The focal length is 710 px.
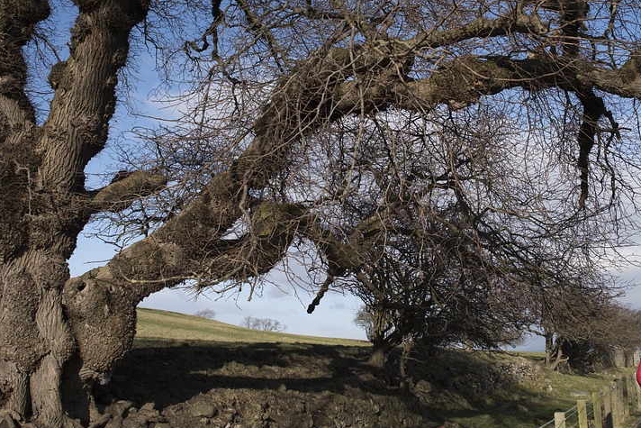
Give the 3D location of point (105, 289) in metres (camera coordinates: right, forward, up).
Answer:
(-2.62, 9.06, -0.91)

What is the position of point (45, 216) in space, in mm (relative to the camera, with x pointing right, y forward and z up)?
(-3325, 8912, -10)

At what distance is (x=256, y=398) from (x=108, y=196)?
4.37m

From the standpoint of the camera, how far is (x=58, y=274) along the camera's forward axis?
9.04 metres

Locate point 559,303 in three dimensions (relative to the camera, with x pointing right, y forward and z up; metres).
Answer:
(3.00, 8.81, -1.11)

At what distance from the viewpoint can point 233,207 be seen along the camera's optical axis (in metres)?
8.15

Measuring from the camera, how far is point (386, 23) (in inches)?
245

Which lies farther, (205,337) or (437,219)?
(205,337)

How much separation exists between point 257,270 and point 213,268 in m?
1.10

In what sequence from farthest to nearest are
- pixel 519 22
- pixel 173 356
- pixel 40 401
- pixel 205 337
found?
1. pixel 205 337
2. pixel 173 356
3. pixel 40 401
4. pixel 519 22

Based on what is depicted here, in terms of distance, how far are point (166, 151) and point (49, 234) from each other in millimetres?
2127

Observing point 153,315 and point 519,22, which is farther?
point 153,315

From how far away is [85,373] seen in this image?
918 centimetres

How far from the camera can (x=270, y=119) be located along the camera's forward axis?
7035 mm

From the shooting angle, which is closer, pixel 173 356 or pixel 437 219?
pixel 437 219

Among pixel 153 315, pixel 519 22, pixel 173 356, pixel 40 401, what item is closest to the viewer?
pixel 519 22

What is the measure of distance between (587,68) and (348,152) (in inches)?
100

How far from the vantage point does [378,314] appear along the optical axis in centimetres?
1595

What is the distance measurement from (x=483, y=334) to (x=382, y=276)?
135 inches

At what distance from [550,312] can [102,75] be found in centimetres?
646

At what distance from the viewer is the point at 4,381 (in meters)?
8.64

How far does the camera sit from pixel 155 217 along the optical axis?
8879mm

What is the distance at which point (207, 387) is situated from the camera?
444 inches
